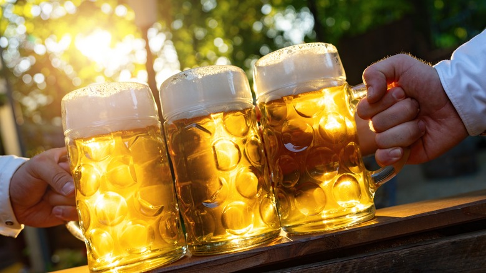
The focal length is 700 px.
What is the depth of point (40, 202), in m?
0.981
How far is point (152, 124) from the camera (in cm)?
74.8
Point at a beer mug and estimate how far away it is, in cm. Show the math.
Location: (314, 140)
Opposite edges: (292, 47), (335, 228)
Size in the image = √((335 − 292)² + (228 − 47)²) = 186 px
Physical size ≈ 19.5 cm
Distance from the camera = focal length × physical size ÷ size in the image = 700 × 19.5 ÷ 186 = 73.4 cm
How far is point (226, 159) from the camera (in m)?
0.712
